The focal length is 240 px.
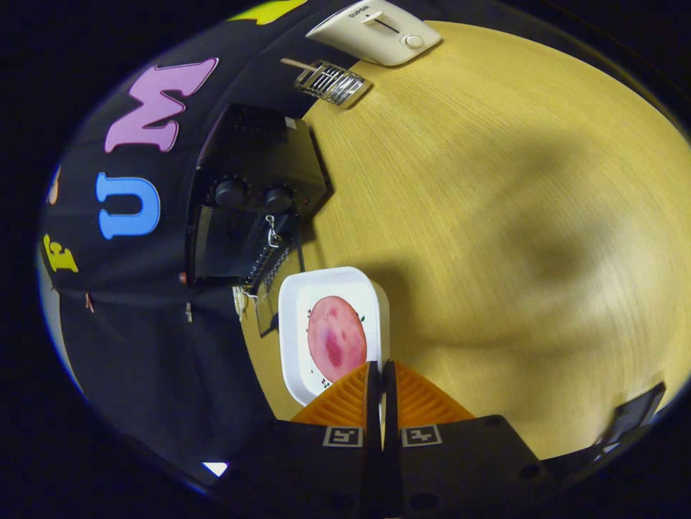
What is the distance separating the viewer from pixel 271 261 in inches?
17.82

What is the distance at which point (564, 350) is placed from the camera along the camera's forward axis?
106mm

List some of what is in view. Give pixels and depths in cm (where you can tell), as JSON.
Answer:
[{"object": "white pop-up toaster", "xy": [378, 29]}, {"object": "small chain", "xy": [272, 238]}, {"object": "small metal rack", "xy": [332, 82]}, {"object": "white square plate", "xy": [300, 346], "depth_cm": 24.7}, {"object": "wooden table", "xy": [507, 217], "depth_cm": 14.8}, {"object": "black toaster oven", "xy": [256, 151], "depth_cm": 27.4}]

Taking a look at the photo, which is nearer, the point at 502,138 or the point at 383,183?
the point at 502,138

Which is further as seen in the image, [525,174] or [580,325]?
[525,174]

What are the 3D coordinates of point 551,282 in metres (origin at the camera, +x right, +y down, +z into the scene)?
(0.146, 0.018, 0.122)

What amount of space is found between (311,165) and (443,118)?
0.632 feet

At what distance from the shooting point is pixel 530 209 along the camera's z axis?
132mm

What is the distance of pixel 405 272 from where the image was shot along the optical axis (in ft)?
0.75

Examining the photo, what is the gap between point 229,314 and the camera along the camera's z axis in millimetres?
1012

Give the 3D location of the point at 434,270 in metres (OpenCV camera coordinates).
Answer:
(0.080, 0.011, 0.202)

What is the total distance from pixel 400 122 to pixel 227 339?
3.650 ft

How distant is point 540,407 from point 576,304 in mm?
114

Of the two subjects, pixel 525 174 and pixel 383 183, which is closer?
pixel 525 174

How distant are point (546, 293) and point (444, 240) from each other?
0.336 feet

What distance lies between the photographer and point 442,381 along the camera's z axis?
19.3 cm

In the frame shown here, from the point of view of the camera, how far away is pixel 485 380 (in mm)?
157

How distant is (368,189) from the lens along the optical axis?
266mm
